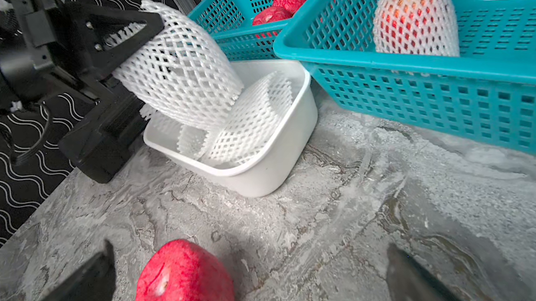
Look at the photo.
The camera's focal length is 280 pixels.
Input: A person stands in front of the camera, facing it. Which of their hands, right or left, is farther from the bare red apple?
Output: left
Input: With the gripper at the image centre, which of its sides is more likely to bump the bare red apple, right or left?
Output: left
